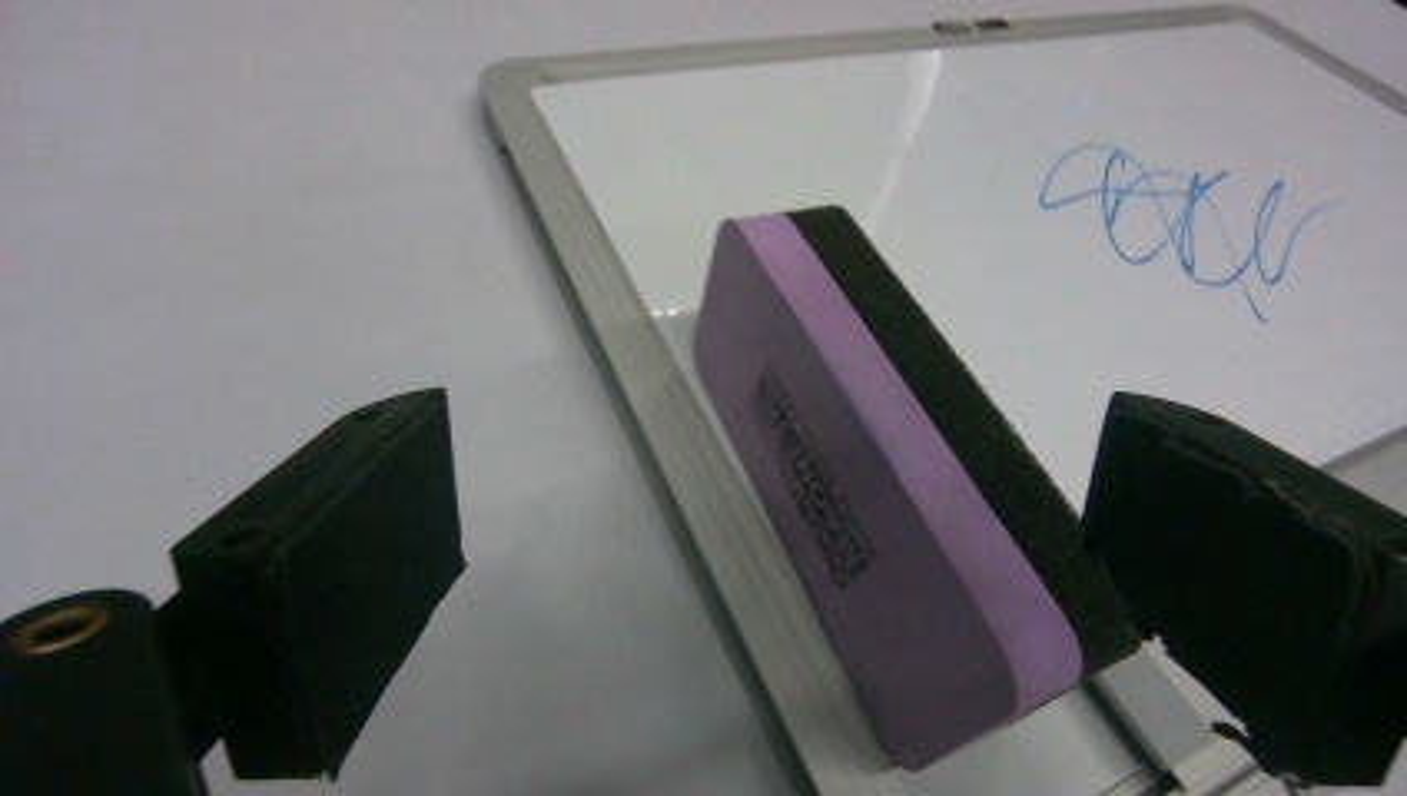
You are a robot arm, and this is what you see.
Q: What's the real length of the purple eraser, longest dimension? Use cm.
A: ~11.0 centimetres
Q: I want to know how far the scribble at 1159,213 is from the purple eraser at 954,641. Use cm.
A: ~23.3 centimetres
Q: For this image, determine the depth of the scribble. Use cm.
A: ~27.5 centimetres
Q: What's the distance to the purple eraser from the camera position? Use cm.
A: ~12.0 centimetres
